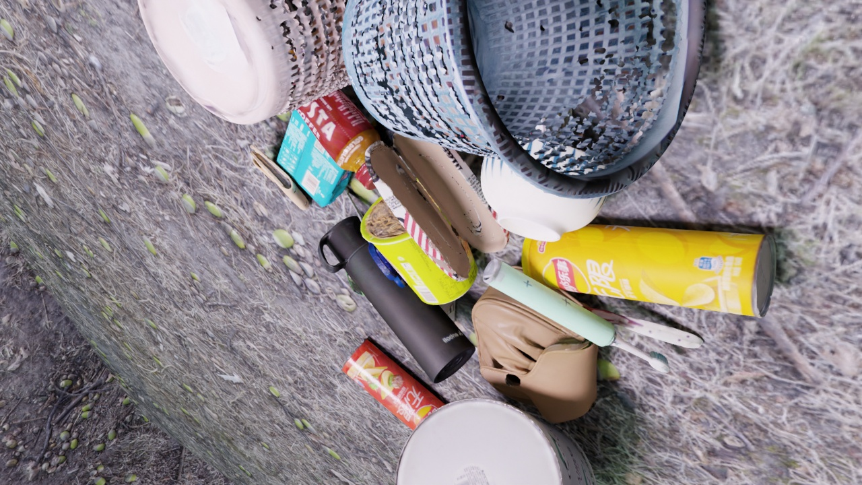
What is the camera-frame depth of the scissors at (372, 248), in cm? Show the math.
Edges: (346, 193), (405, 287)
Physical size across the view ≈ 14.2 cm
Apparent size = √((405 − 346)² + (287 − 193)²) = 111 px
Focal length ≈ 620 px
Distance = focal length × physical size / apparent size = 620 × 14.2 / 111 = 79.3 cm
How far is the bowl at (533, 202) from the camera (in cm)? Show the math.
Edges: (480, 173), (597, 215)
Physical size across the view ≈ 11.2 cm
Apparent size = √((597 − 480)² + (215 − 173)²) = 124 px
Distance = focal length × physical size / apparent size = 620 × 11.2 / 124 = 56.0 cm
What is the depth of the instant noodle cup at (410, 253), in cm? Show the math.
Edges: (360, 220), (474, 281)
Physical size across the view ≈ 15.1 cm
Apparent size = √((474 − 360)² + (281 − 220)²) = 129 px
Distance = focal length × physical size / apparent size = 620 × 15.1 / 129 = 72.6 cm
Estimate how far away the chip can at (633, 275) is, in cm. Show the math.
Edges: (522, 249), (775, 278)
Physical size across the view ≈ 23.4 cm
Apparent size = √((775 − 522)² + (278 − 249)²) = 255 px
Distance = focal length × physical size / apparent size = 620 × 23.4 / 255 = 56.9 cm
